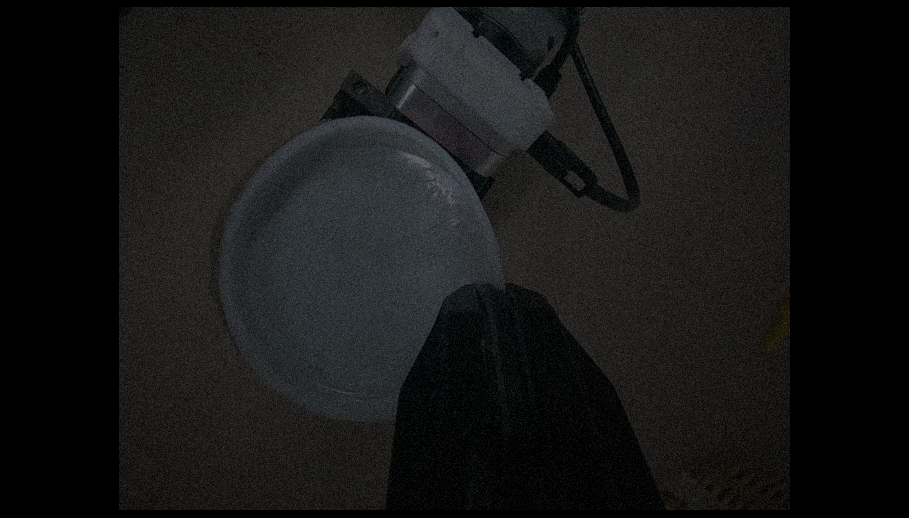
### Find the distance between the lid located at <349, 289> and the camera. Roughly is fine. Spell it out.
one hundred six millimetres

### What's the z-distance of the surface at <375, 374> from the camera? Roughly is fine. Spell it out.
one hundred six millimetres

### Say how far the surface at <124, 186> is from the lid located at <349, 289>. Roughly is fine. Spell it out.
one hundred fifty-seven millimetres

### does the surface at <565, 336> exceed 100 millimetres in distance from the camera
no

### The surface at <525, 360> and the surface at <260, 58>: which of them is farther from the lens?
the surface at <260, 58>

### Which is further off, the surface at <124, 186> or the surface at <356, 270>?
the surface at <124, 186>

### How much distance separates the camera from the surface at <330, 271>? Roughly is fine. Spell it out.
one hundred four millimetres

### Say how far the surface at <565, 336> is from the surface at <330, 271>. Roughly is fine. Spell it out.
sixty-one millimetres

